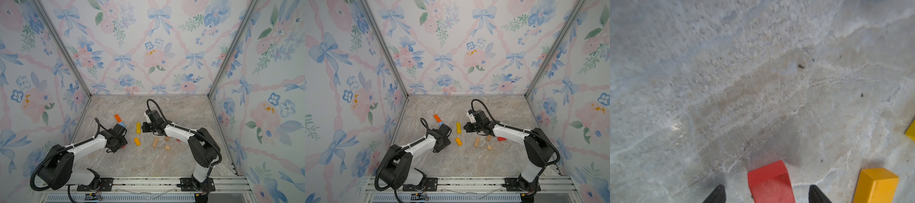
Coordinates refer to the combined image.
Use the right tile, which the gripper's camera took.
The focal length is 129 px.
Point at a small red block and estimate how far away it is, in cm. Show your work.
Location: (771, 197)
Edge pixels: (752, 196), (790, 181)
Apparent size = sqrt((790 - 752)**2 + (196 - 181)**2) = 41 px
Physical size ~ 2.9 cm
Depth = focal length * physical size / apparent size = 129 * 2.9 / 41 = 9.1 cm
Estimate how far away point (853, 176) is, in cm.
12.6
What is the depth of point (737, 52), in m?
0.081
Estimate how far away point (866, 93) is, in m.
0.106
